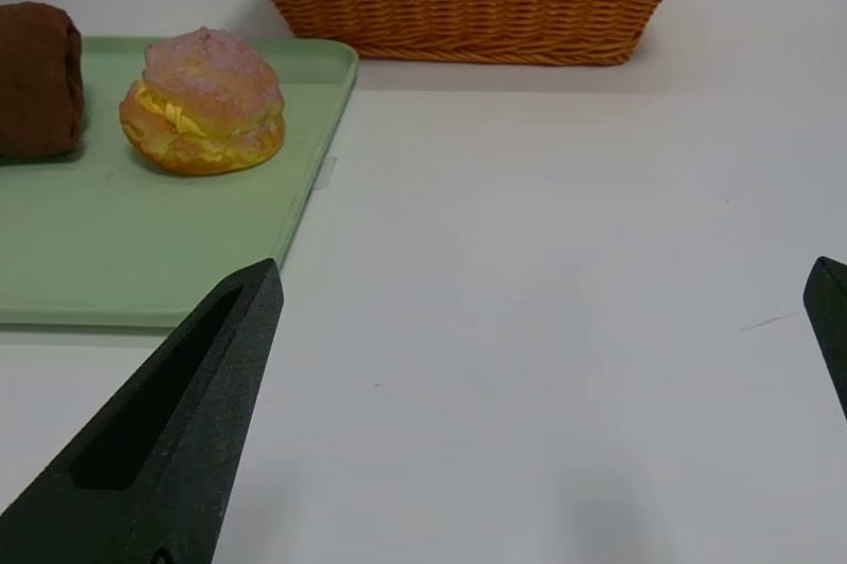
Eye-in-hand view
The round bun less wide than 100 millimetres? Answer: yes
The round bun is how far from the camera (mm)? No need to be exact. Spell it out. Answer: three hundred seventeen millimetres
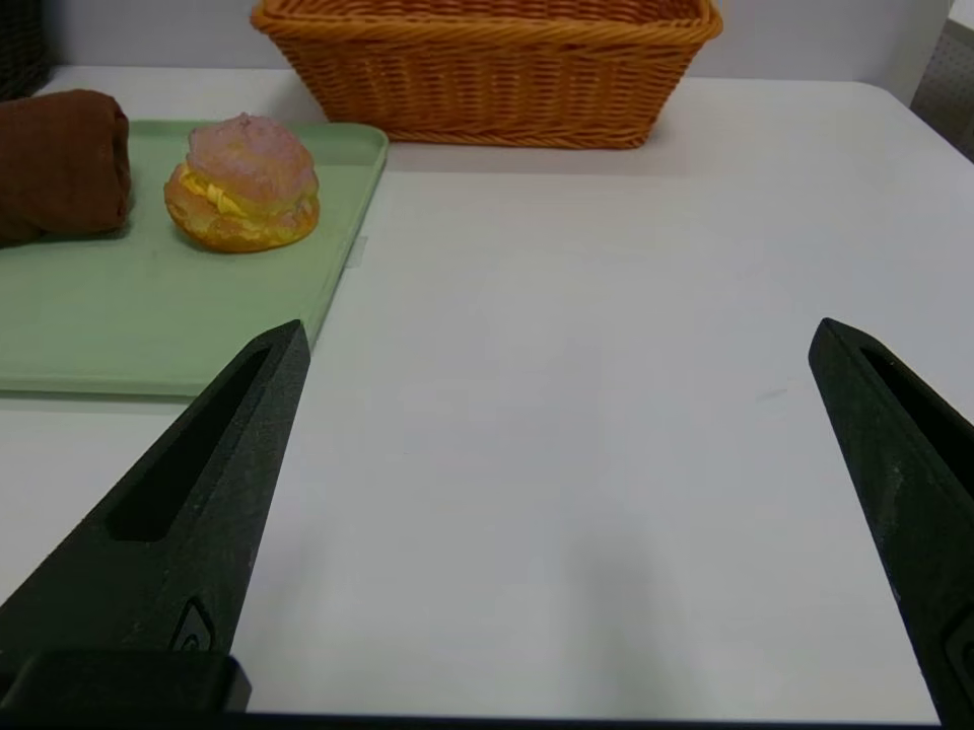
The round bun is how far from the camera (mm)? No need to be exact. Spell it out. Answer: three hundred twenty-two millimetres
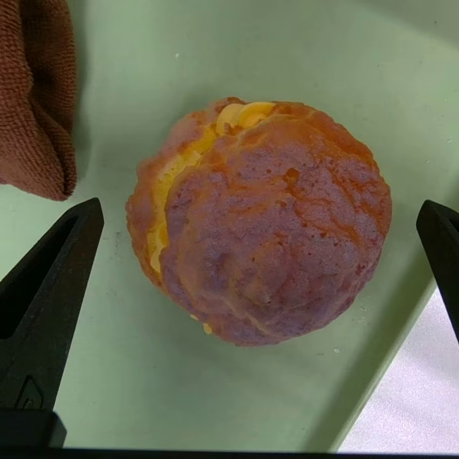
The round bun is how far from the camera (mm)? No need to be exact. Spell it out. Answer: ninety-six millimetres
